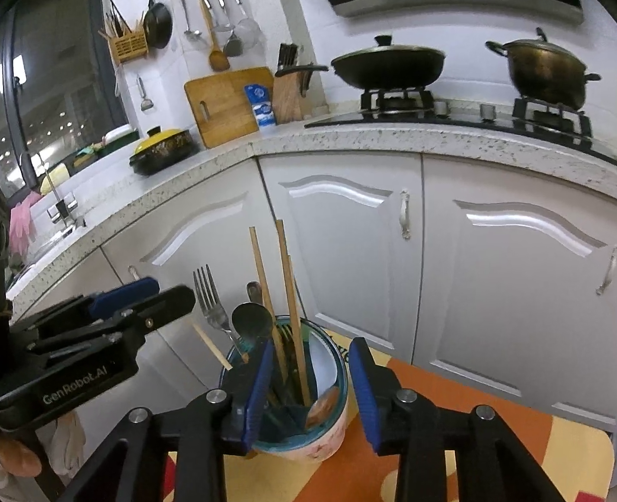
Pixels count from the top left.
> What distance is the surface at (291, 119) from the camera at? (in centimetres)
94.5
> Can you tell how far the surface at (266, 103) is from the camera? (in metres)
0.916
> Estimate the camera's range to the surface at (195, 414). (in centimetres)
6.0
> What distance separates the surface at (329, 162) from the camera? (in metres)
0.566
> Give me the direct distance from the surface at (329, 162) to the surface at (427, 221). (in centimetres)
24.4
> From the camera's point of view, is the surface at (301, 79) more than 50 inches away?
no
